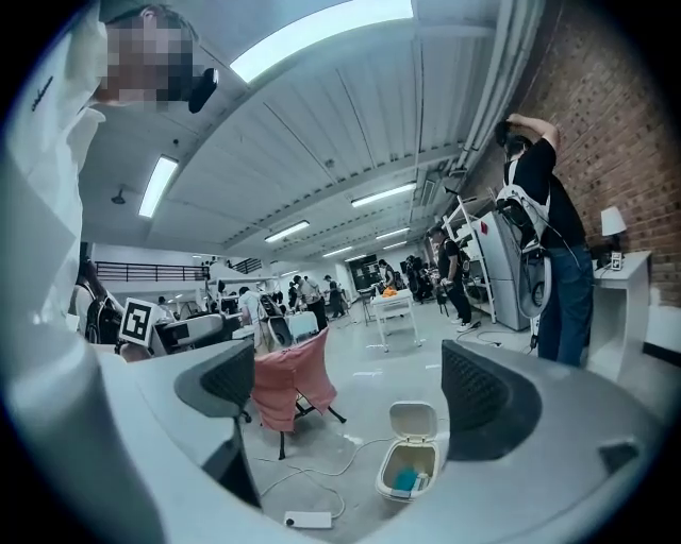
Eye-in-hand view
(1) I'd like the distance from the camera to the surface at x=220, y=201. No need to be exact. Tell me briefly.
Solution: About 226cm.
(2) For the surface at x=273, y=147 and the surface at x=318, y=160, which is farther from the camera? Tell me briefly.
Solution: Farther: the surface at x=318, y=160
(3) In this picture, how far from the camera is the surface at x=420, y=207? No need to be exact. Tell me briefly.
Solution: Looks like 419cm.
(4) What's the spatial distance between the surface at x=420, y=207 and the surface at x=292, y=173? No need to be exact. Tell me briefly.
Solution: I get 359cm.
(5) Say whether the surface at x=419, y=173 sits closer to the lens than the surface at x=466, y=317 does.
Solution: No
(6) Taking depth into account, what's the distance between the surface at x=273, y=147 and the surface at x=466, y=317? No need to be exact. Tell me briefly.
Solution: roughly 367cm
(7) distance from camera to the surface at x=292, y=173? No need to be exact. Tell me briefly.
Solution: That's 222cm.
